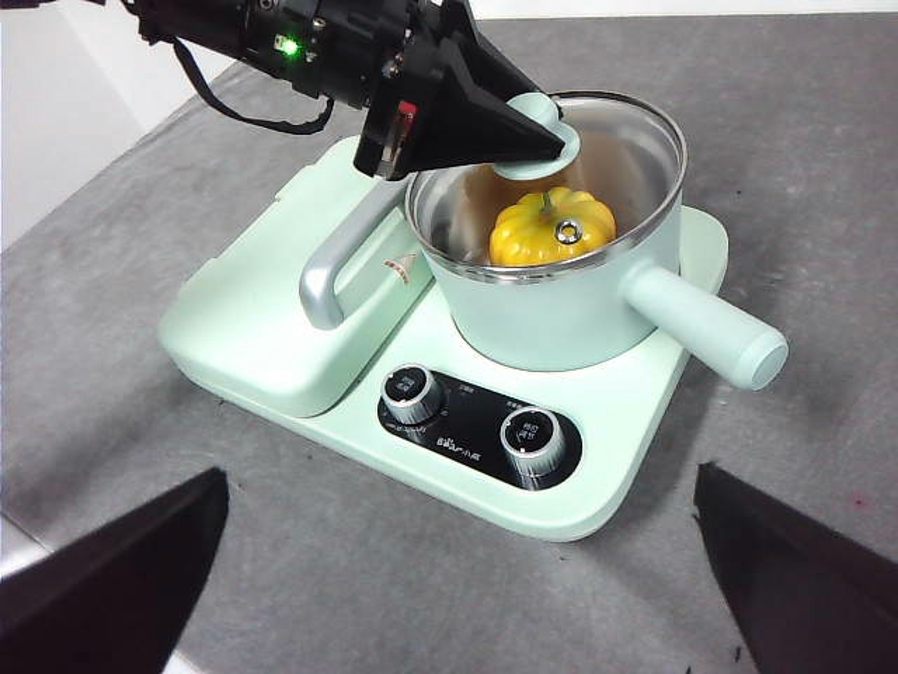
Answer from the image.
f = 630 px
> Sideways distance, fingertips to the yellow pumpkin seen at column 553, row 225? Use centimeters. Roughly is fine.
Right 6 cm
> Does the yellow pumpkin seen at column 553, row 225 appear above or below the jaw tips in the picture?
Above
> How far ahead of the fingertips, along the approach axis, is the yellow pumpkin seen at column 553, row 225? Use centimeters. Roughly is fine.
Roughly 28 cm
